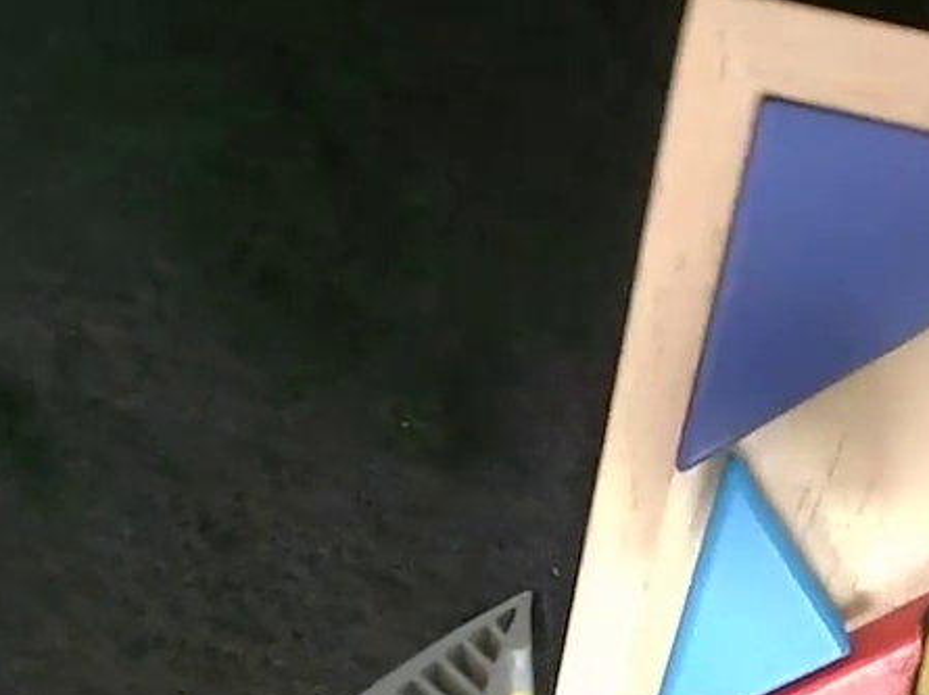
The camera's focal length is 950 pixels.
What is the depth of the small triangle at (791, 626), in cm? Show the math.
Physical size: about 2.4 cm
Endpoints: (687, 596), (848, 643)
Size in the image = sqrt((848 - 687)^2 + (643 - 596)^2) = 168 px
Depth = focal length * physical size / size in the image = 950 * 2.4 / 168 = 13.6 cm
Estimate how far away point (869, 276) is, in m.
0.12
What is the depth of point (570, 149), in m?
0.12
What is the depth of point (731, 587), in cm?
13.6
